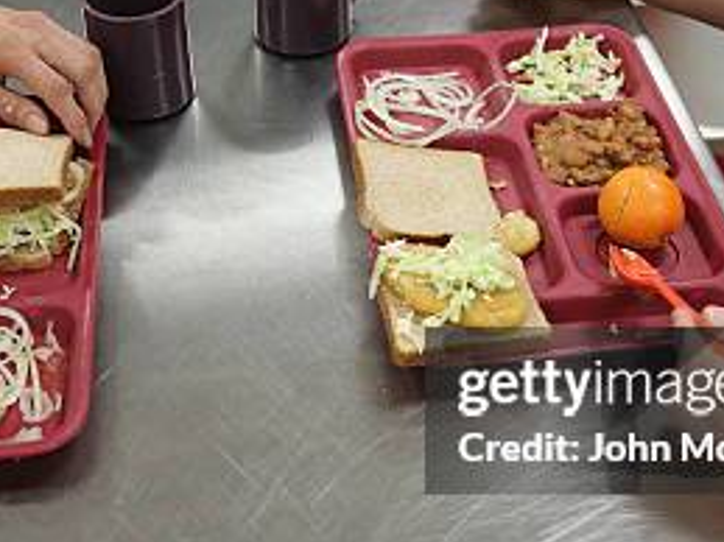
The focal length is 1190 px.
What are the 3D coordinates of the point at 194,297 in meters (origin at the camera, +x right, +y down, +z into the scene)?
(-0.16, 0.02, 1.12)

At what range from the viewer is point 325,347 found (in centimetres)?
107

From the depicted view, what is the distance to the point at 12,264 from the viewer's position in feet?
3.64

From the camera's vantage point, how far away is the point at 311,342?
1.07m

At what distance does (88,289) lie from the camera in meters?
1.07

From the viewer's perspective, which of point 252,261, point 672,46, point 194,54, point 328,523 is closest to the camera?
point 328,523

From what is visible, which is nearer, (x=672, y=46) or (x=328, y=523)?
(x=328, y=523)

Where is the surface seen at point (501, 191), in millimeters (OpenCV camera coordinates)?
(137, -80, 1195)

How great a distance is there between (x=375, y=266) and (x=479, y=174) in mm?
166

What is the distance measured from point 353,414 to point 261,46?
57 cm

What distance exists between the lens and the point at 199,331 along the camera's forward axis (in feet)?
3.56

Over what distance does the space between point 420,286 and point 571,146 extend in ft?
0.86

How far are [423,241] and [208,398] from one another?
0.25 metres

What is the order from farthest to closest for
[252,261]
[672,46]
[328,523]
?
1. [672,46]
2. [252,261]
3. [328,523]

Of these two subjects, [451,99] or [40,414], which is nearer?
[40,414]

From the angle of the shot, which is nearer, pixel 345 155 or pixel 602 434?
pixel 602 434

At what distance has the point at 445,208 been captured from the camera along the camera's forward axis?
3.69 feet

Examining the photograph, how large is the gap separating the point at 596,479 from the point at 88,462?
41cm

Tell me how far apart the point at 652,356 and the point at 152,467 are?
434 mm

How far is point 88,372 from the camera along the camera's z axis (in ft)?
3.28

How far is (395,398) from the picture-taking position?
103cm

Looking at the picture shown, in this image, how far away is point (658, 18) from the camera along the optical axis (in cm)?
220

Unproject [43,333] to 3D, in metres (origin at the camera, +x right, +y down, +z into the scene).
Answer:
(-0.29, 0.06, 1.06)
